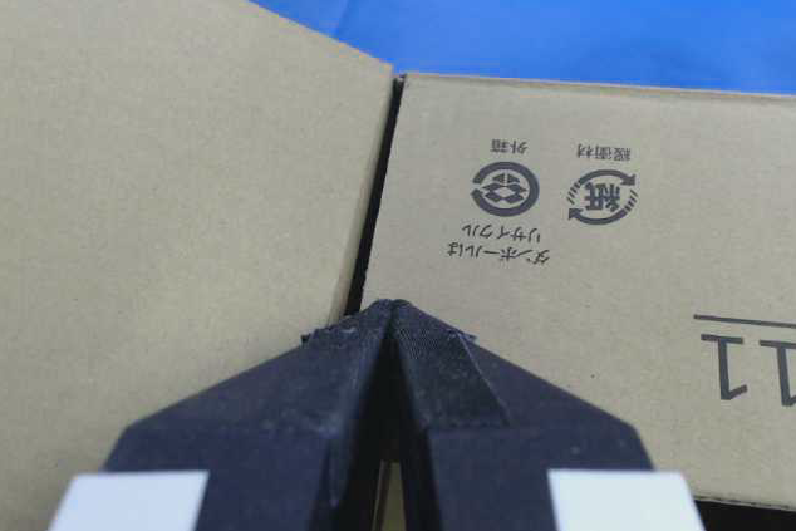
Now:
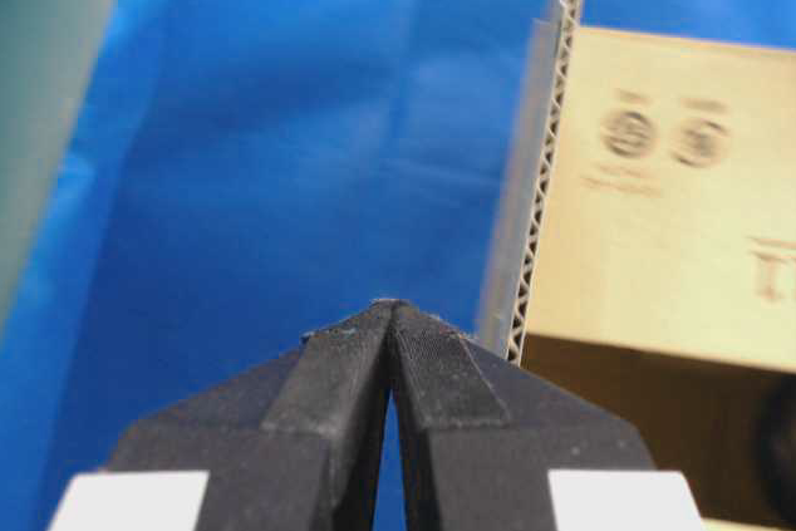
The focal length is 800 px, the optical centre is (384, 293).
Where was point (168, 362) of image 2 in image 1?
out of view
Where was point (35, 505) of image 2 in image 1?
out of view
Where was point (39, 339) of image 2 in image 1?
out of view
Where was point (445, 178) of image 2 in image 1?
hidden
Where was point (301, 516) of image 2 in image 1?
on the gripper
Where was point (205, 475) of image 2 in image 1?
on the gripper
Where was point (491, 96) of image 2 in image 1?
hidden
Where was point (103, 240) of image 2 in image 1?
out of view
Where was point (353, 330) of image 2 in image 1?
on the gripper
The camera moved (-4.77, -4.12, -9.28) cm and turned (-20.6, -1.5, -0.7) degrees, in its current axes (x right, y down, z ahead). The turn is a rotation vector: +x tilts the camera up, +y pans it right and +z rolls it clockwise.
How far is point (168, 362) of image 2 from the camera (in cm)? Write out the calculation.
In image 1: out of view, so can't triangulate
Estimated depth ≈ 34.7 cm
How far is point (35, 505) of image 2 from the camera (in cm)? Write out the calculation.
In image 1: out of view, so can't triangulate
Estimated depth ≈ 33.5 cm
